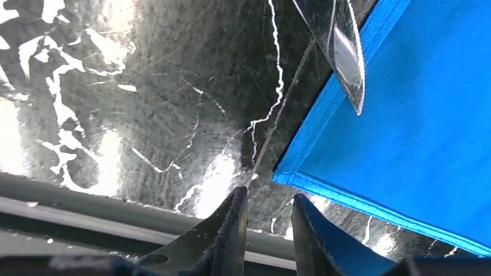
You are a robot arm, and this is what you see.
### Is 2 in more than the distance from the fingertips to the napkin at [459, 118]?
nope

### Are the gripper fingertips closer than 5.5 in to the utensils at [329, 23]?
yep

